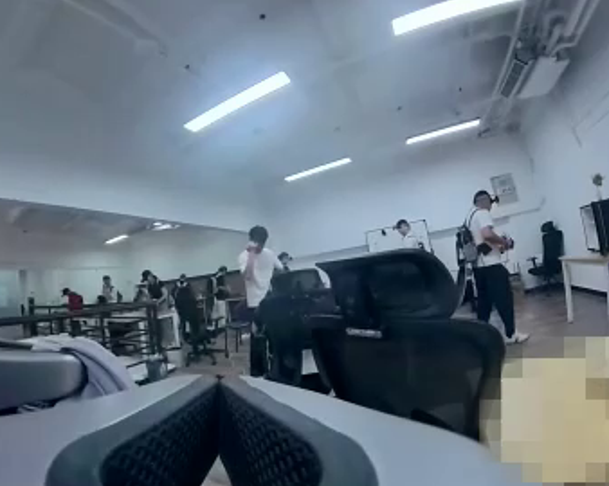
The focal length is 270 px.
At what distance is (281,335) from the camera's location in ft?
5.885

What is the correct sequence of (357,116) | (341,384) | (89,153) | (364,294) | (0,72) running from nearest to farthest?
(364,294) → (341,384) → (0,72) → (89,153) → (357,116)

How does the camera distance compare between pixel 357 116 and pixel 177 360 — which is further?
pixel 357 116

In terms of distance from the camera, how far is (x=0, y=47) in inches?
50.74

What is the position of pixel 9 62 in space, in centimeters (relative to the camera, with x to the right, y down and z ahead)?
(-301.1, -209.7, 150.0)

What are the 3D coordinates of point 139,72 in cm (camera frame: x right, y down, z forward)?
(-186.1, -212.5, 256.9)

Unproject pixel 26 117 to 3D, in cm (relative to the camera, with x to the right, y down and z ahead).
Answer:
(-337.0, -167.9, 208.9)

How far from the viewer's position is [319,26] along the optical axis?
2.735 meters

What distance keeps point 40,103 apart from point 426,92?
226.54 inches

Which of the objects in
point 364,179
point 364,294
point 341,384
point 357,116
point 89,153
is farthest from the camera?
point 364,179

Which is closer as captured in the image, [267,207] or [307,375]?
[307,375]

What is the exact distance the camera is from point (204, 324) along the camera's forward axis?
3689 millimetres

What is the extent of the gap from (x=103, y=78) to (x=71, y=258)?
4960mm

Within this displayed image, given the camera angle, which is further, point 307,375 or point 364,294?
point 307,375

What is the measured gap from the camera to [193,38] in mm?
2430

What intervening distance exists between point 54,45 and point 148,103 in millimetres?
1498

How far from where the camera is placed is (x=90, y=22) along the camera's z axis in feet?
5.501

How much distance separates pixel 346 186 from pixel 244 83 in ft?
10.878

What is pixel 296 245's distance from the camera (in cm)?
643.2

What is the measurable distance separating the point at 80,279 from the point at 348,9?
7.337m

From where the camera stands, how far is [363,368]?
72.4 centimetres

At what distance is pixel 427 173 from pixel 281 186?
3.202 metres

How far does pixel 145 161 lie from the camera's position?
3.815m
